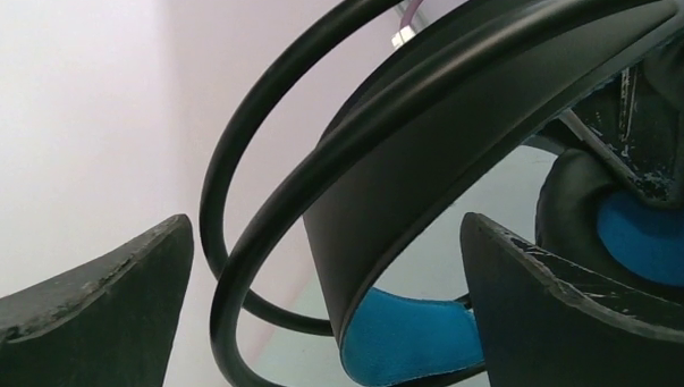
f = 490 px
Query: How far does the headband @ (440,153) lie from the point of view of this shot?
Result: The headband @ (440,153) sits about 0.094 m away.
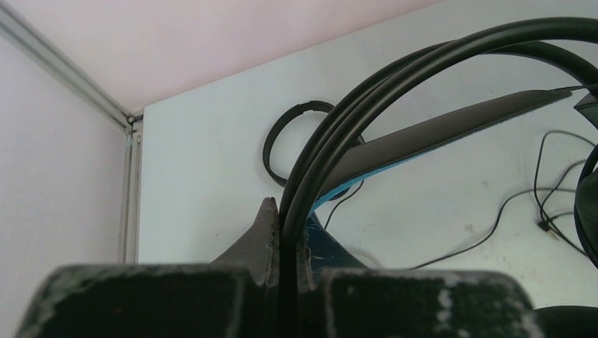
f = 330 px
Query: How far does the thin black headband @ (429,53) lie from the point of view of this shot?
Result: The thin black headband @ (429,53) sits about 0.107 m away.
